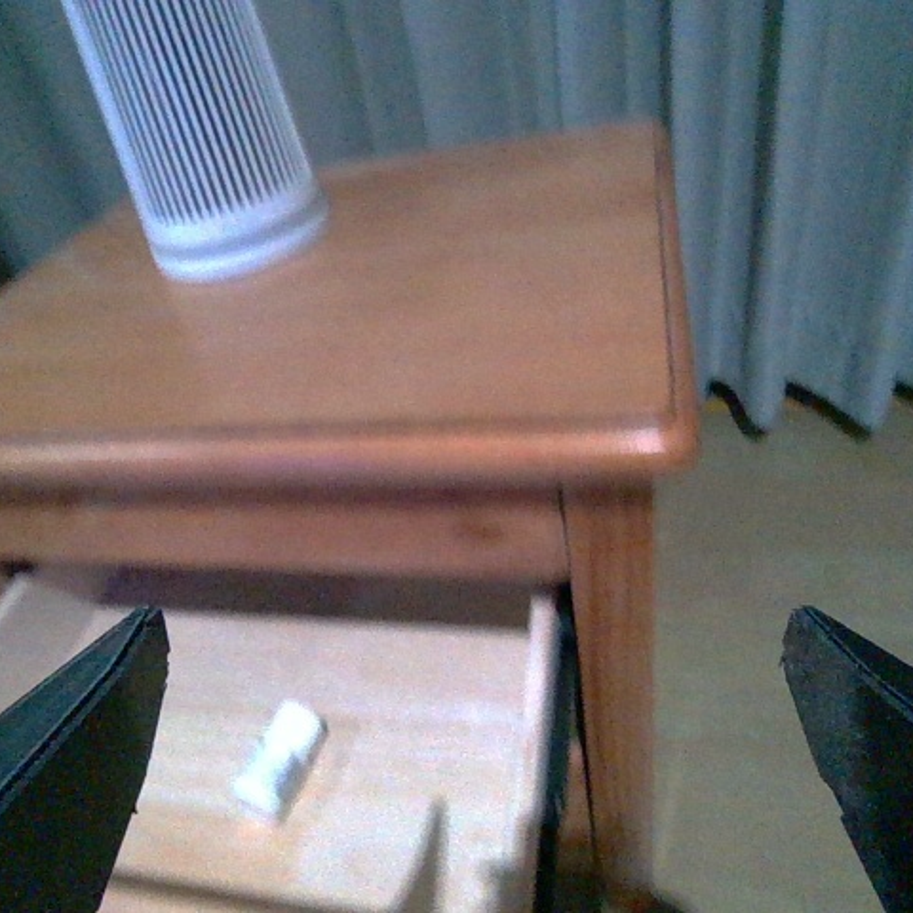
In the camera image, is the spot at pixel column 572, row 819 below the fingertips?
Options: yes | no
yes
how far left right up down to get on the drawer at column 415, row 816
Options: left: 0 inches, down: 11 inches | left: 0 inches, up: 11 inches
left: 0 inches, down: 11 inches
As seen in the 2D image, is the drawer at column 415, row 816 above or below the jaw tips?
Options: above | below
below
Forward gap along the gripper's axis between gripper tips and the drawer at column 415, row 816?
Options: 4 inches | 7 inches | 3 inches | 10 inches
7 inches
